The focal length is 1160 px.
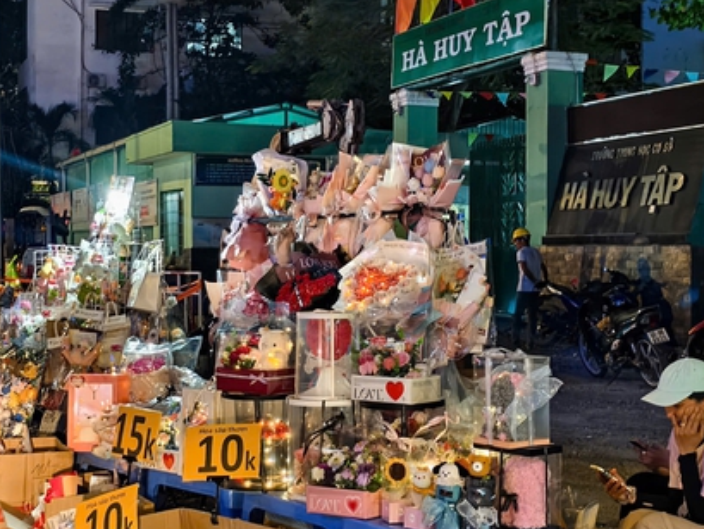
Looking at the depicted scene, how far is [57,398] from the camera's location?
302 inches

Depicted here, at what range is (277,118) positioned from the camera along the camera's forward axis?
83.0 ft

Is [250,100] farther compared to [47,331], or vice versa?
[250,100]

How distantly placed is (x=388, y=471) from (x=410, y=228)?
187 cm

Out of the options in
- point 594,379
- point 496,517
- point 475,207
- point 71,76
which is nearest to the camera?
point 496,517

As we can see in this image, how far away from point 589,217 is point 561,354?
2.38 m

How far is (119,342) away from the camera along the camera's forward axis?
828cm

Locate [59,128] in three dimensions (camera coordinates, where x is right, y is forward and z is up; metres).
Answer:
(-11.35, 44.70, 5.27)

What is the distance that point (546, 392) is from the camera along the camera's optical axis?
508cm

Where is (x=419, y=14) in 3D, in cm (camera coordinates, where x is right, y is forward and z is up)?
(114, 1965, 424)

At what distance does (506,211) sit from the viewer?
2042 cm

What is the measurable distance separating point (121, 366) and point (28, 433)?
0.90 m

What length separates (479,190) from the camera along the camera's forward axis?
2128cm

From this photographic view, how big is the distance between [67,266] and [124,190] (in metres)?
0.92

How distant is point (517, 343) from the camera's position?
1637 centimetres

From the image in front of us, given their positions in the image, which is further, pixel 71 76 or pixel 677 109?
pixel 71 76

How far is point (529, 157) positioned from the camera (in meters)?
18.0

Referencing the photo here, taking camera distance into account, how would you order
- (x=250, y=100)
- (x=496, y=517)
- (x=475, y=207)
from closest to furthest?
(x=496, y=517) → (x=475, y=207) → (x=250, y=100)

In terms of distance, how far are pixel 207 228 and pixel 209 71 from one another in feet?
62.8

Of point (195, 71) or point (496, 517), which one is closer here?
point (496, 517)

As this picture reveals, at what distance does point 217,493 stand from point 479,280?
1737 mm

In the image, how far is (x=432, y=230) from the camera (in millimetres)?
6428

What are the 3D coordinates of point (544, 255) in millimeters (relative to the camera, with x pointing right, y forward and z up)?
(2922, 17648, 132)
